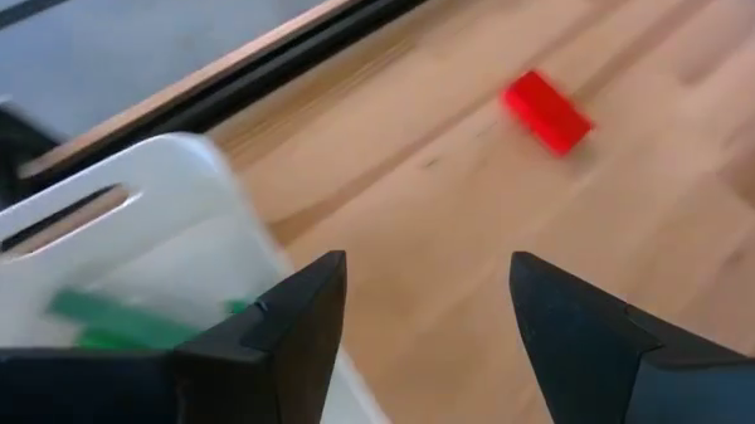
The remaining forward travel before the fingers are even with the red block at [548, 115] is 18.0 centimeters.
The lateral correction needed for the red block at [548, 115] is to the right.
